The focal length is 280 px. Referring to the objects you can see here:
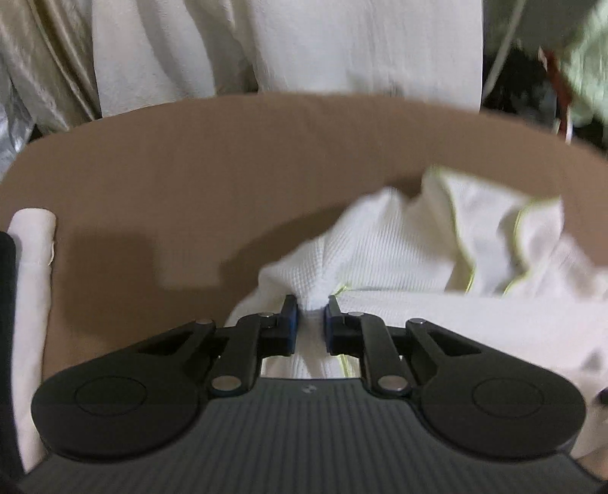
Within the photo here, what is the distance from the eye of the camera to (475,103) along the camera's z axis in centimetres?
47.4

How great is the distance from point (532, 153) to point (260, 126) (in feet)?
1.35

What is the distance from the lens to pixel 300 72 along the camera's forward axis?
422 millimetres

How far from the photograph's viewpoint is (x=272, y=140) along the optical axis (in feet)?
1.00

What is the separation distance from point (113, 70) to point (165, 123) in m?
0.31

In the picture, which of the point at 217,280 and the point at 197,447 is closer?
the point at 197,447

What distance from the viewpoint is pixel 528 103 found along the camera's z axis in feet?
1.84

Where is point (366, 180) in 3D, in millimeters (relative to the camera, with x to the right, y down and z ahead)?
(61, -66, 283)

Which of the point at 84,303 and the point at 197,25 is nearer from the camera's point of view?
the point at 84,303

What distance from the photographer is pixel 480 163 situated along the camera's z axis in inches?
11.98

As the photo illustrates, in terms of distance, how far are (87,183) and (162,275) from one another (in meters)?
0.20

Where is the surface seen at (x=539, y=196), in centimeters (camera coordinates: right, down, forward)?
(32.8, -6.7, 29.7)

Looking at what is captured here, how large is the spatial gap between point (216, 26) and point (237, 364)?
1.870ft

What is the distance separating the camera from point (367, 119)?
324mm

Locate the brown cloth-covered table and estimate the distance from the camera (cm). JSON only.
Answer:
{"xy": [228, 171], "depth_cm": 28.8}

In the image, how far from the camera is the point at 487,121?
0.35 meters

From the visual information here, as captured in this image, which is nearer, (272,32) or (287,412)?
(287,412)

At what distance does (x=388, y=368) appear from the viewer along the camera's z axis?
2.68 inches
